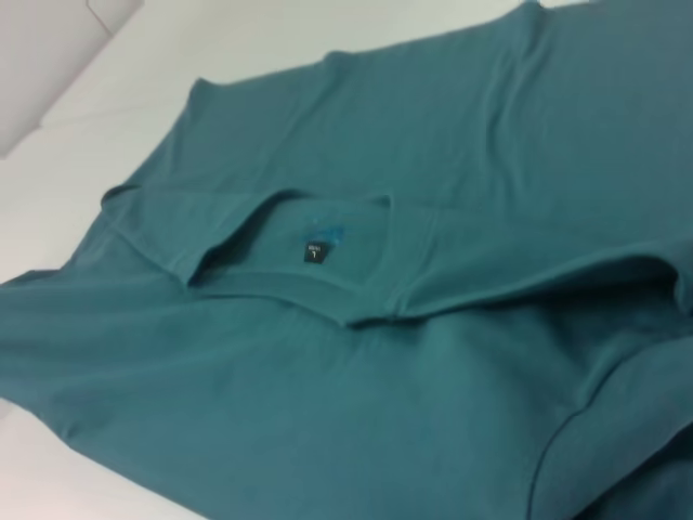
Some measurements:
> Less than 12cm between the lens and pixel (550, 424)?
No
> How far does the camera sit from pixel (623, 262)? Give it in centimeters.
29.0cm
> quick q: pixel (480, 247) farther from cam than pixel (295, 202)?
No
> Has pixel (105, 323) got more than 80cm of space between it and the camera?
No
